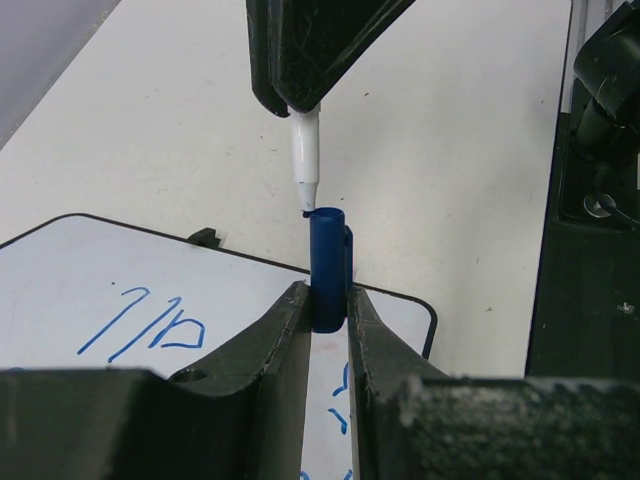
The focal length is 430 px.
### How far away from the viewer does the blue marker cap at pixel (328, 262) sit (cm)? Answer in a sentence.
In camera coordinates, the blue marker cap at pixel (328, 262) has a depth of 13.8 cm.

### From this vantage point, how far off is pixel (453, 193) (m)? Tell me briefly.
Looking through the camera, pixel (453, 193) is about 0.458 m away.

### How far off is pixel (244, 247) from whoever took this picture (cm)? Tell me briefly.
The camera is separated from pixel (244, 247) by 47.2 cm.

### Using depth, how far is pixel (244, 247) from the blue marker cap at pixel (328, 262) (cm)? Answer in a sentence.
The real-world distance between pixel (244, 247) and the blue marker cap at pixel (328, 262) is approximately 34.4 cm.

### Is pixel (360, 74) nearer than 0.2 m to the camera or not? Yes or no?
No.

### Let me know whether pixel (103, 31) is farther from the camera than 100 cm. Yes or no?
No.

